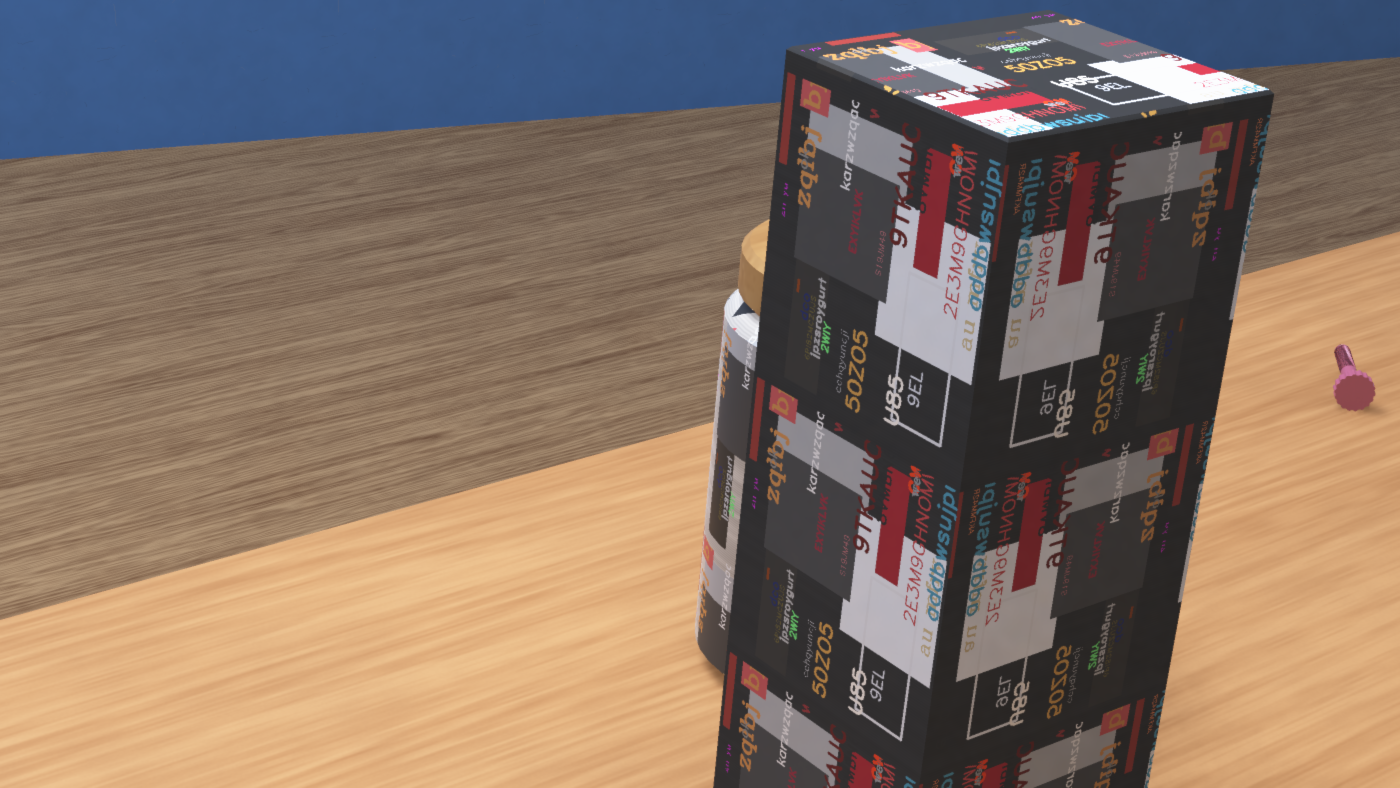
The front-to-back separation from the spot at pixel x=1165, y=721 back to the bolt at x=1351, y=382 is 206 millimeters.
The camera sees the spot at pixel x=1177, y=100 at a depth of 505 millimeters.
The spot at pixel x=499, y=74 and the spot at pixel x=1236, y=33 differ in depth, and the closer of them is the spot at pixel x=499, y=74.
